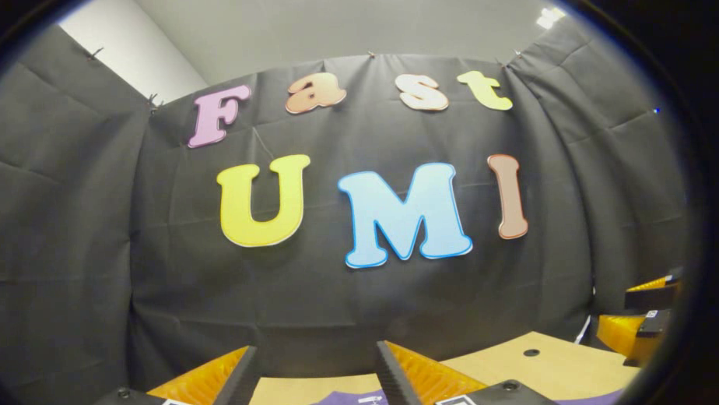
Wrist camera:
(1) So is the point at (357, 93) further from the camera than 51 centimetres, would you say? Yes or no?
Solution: yes
(2) What is the distance between the point at (130, 320) and the point at (292, 346), measured point to point? Use cm. Say it as you would aloud.
Solution: eighty-two centimetres
(3) is the point at (158, 215) further away than 200 centimetres from cam
Yes or no?
Solution: no
(4) When you look at this photo, can you tell me which of the two, the point at (282, 128) or the point at (292, 346), is positioned farther away from the camera that took it?
Solution: the point at (282, 128)
(5) How far back from the lens is the point at (130, 320)? Use cm. Say it as you would aloud.
Solution: sixty-three centimetres
(6) Please report the distance between the lens and the point at (111, 253). Use cm. Say it as you would aloud.
Solution: sixty-six centimetres
(7) Distance of the point at (242, 292) from the lens? Use cm. Say it as you would aloud.
Solution: seventy-two centimetres
